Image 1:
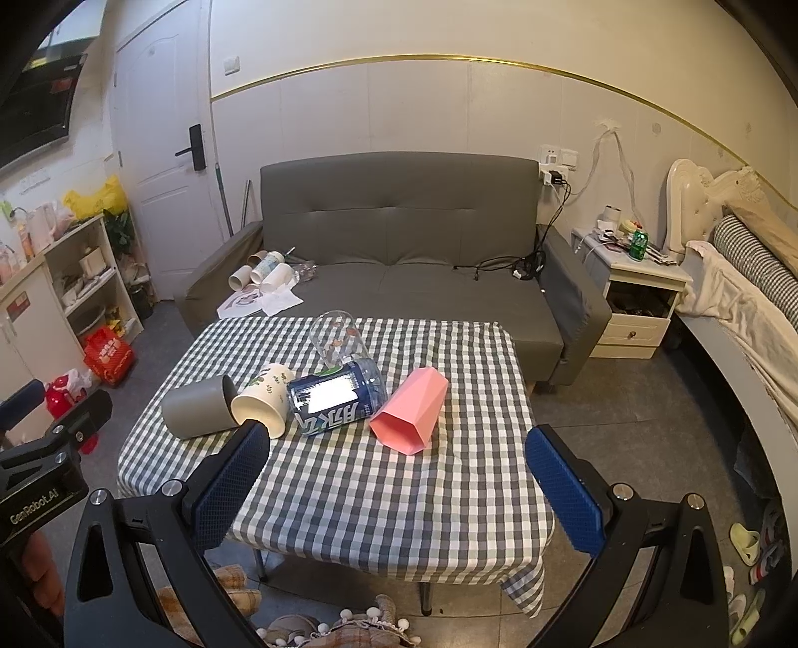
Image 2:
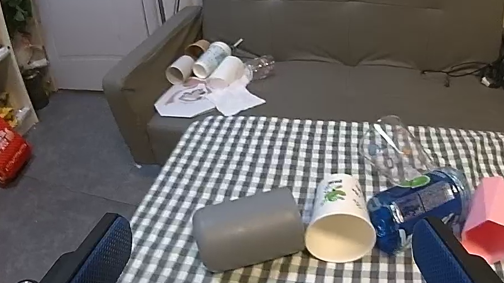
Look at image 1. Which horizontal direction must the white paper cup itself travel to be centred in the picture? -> Right
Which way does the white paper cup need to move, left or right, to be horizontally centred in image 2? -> Left
